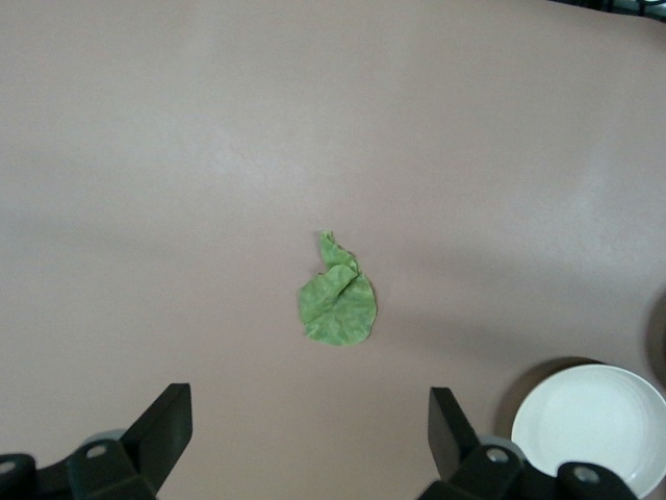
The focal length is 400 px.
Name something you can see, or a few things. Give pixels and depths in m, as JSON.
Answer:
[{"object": "lettuce", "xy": [337, 298], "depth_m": 0.524}]

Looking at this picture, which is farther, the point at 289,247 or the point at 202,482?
the point at 202,482

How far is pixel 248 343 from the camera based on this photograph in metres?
0.55

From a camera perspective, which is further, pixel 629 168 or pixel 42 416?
pixel 42 416

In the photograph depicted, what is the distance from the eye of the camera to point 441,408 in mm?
132

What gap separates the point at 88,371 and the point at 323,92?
1.641 feet

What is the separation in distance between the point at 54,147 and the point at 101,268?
0.17 meters

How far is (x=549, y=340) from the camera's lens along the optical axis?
52.0 cm

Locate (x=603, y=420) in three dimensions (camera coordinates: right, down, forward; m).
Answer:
(0.348, 0.216, 0.522)

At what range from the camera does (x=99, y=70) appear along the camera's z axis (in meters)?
0.52

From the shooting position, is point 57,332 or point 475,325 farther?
point 57,332

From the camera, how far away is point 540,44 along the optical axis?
479 millimetres

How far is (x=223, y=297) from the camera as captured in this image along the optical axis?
1.774 ft

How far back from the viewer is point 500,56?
1.585 feet

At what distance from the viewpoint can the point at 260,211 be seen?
52.4 cm

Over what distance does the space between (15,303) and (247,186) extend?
0.37 metres

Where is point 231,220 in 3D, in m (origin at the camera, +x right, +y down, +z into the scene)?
(-0.137, -0.045, 0.527)

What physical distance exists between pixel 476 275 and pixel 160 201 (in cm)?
42.2
